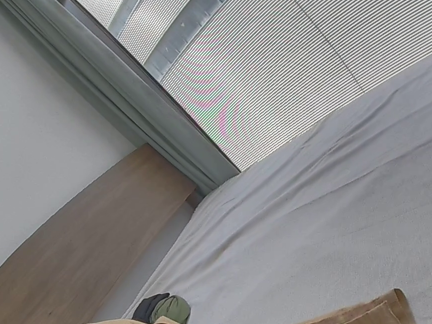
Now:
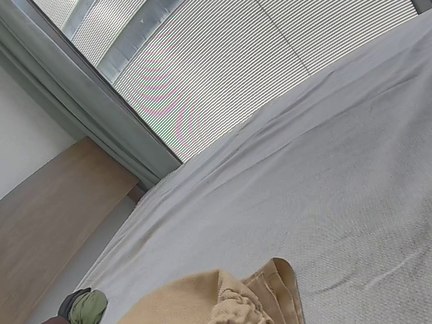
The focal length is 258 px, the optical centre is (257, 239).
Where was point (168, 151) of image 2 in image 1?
[224, 157]
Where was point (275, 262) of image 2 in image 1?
[395, 292]
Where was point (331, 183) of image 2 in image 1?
[427, 221]
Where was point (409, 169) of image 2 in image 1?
out of view
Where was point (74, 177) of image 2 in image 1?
[136, 183]
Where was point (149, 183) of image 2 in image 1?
[206, 189]
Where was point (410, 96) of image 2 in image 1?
out of view
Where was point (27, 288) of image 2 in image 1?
[93, 288]
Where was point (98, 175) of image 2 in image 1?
[158, 180]
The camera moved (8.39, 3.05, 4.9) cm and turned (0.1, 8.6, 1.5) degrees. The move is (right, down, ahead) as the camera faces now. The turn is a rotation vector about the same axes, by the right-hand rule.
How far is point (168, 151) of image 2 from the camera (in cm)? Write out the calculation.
In image 1: (224, 157)
Lens distortion: too large to triangulate
Estimated depth ≈ 130.0 cm
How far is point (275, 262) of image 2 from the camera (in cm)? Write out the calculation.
In image 1: (395, 292)
Lens distortion: too large to triangulate
Estimated depth ≈ 19.5 cm
